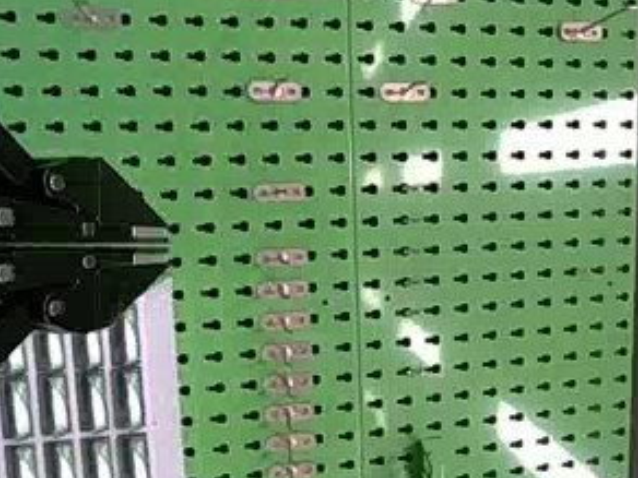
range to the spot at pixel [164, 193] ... 731 millimetres
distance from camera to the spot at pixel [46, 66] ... 679 millimetres
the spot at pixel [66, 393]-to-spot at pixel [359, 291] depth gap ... 177 millimetres
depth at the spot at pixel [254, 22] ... 698 millimetres
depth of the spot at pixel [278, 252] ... 726 millimetres
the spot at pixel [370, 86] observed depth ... 717 millimetres
